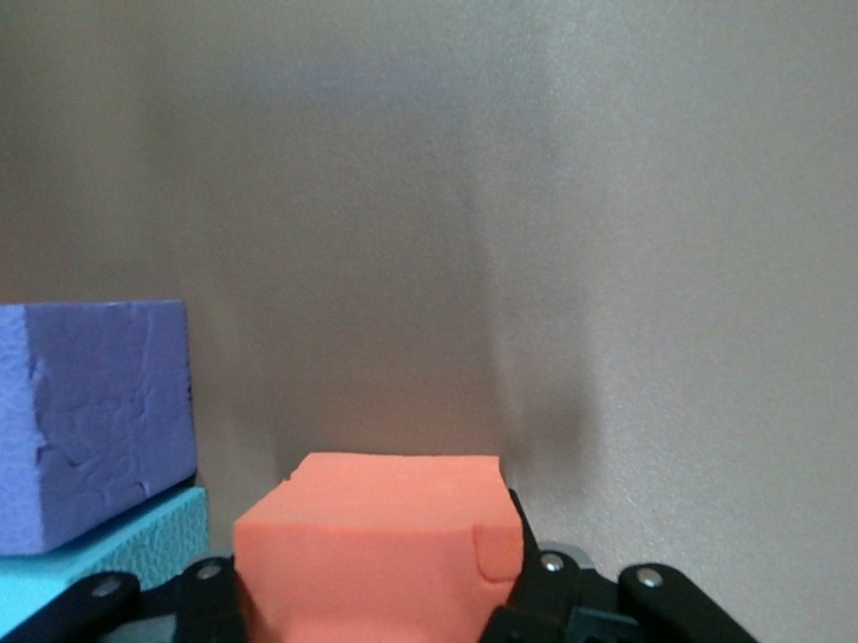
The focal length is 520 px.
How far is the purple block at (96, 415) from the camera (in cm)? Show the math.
Real size ≈ 5.7 cm
Edge pixels: (94, 303), (98, 524)
Size in pixels = √((98 - 94)² + (524 - 303)²) = 221 px
Distance from the camera = focal length × real size / size in pixels = 520 × 5.7 / 221 = 13.4 cm
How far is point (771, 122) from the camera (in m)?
0.15
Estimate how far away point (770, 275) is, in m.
0.15
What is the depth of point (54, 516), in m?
0.12
